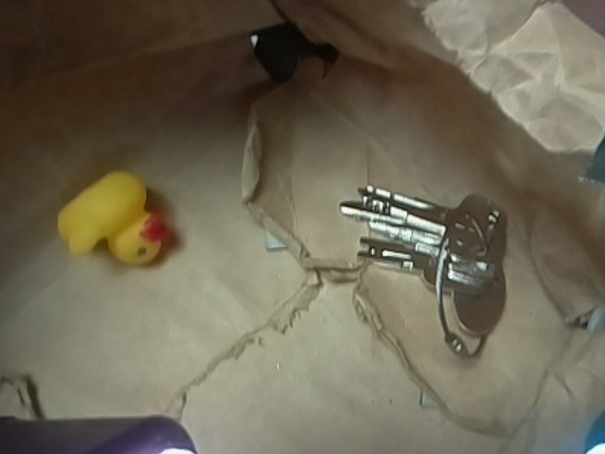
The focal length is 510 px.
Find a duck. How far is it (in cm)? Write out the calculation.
Position in the image: (108, 211)
Edge pixels: (89, 186), (132, 263)
Apparent span = √((132 - 89)² + (263 - 186)²) = 88 px
Real span ≈ 2.8 cm
Distance from the camera = focal length · real span / apparent span = 510 · 2.8 / 88 = 16.2 cm
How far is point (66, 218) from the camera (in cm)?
15.4
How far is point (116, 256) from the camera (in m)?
0.165
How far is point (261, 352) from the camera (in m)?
0.172
